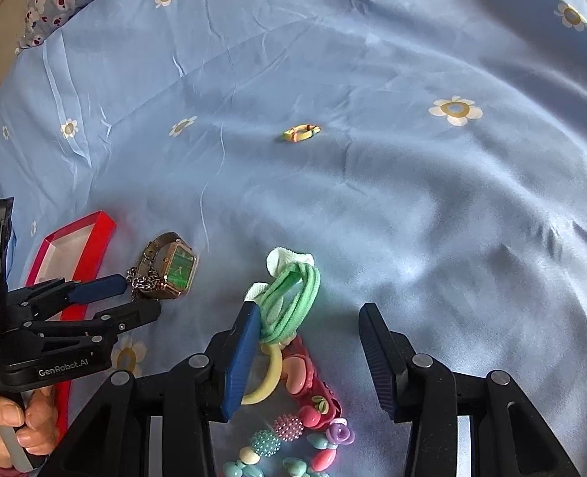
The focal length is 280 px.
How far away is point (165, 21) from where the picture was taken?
1.097 feet

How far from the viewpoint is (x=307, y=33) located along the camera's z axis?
30.0 cm

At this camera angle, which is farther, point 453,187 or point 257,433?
point 453,187

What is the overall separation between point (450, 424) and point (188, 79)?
485 mm

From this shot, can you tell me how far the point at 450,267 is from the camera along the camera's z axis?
120 millimetres

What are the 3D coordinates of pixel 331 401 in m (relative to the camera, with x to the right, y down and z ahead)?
(0.015, 0.067, 0.099)

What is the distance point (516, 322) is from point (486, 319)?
1.6cm

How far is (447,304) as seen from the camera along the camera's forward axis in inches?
4.34

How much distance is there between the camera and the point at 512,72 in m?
0.20

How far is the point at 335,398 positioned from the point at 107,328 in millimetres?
143

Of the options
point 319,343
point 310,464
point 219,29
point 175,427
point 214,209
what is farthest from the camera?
point 219,29

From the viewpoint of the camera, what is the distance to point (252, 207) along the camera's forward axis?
7.11 inches

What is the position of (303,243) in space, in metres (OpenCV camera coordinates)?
(0.006, 0.003, 0.155)

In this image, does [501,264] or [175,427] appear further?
[501,264]

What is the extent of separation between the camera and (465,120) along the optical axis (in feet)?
0.56

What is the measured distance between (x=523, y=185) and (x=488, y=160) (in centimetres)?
3.0

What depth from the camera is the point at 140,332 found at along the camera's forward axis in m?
0.18

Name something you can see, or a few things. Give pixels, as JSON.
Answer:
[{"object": "green hair tie", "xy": [293, 302]}]
